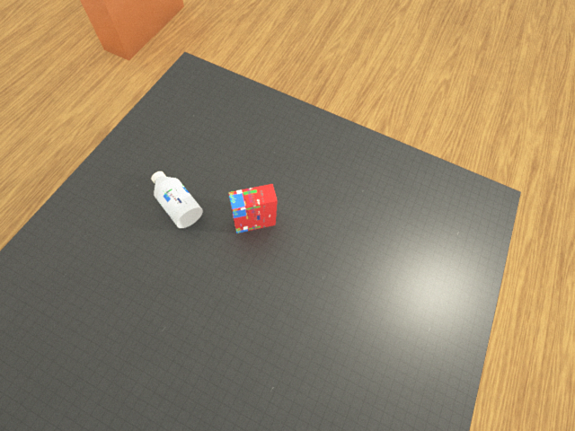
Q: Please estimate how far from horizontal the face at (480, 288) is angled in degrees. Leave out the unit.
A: 0
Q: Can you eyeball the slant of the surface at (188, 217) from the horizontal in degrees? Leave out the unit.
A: 89
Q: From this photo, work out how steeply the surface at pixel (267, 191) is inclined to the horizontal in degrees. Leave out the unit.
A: 0
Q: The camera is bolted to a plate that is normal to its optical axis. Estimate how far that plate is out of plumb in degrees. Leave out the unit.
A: 64
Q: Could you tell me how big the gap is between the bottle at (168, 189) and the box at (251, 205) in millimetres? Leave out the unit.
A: 66
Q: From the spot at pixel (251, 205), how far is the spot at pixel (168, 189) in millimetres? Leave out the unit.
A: 201
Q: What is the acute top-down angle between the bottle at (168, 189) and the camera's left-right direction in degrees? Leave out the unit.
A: 50
